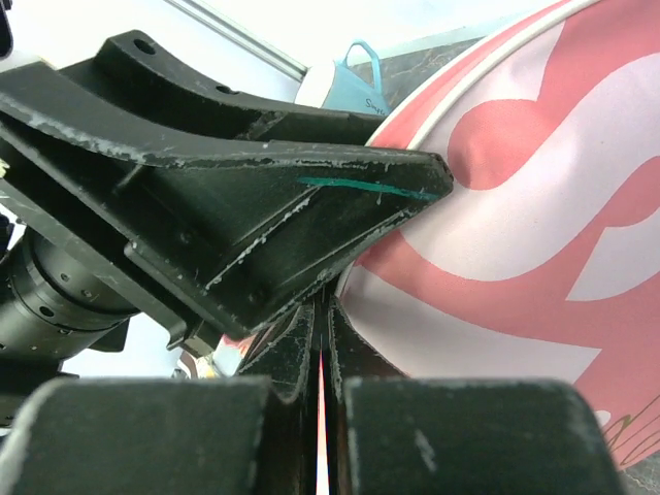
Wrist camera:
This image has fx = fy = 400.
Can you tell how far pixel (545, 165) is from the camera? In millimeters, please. Roughly 135 millimeters.
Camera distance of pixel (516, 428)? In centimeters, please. Around 3.2 centimeters.
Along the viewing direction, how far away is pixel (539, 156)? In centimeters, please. Pixel (539, 156) sits about 13.4 centimeters away.
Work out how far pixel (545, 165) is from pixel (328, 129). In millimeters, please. The distance is about 81 millimeters.
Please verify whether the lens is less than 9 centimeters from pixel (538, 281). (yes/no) no
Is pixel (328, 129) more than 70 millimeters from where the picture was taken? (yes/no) yes
